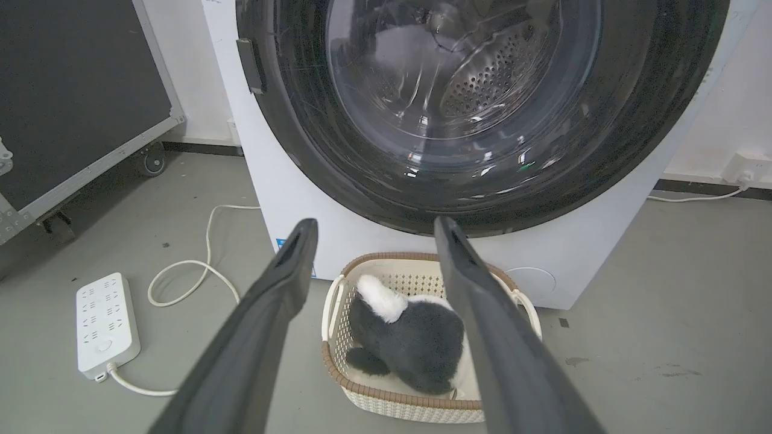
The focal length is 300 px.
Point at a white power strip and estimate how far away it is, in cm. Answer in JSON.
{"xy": [105, 329], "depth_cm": 55.8}
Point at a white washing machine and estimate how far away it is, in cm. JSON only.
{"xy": [494, 113], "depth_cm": 40.5}
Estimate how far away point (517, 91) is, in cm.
38.4
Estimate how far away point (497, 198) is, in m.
0.396
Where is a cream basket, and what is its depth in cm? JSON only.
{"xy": [406, 272], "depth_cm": 54.7}
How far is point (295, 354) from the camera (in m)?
0.545
